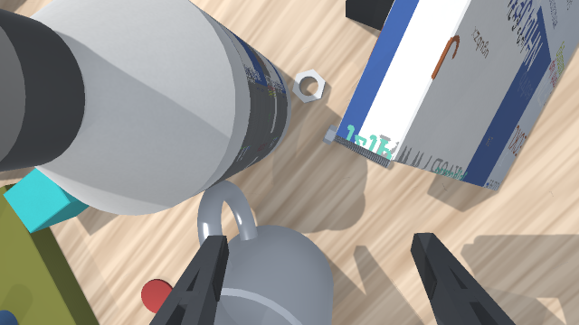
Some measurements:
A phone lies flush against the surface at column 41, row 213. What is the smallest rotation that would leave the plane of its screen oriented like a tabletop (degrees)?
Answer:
0
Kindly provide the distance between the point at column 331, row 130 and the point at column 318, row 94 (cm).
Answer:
2
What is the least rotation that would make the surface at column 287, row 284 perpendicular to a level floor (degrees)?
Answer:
0
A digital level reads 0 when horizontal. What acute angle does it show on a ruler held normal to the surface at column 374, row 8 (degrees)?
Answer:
0
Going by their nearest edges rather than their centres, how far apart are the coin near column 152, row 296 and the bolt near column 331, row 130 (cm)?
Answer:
14
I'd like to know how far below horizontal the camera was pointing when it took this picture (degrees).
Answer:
78
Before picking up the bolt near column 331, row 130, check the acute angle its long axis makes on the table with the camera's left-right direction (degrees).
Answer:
26
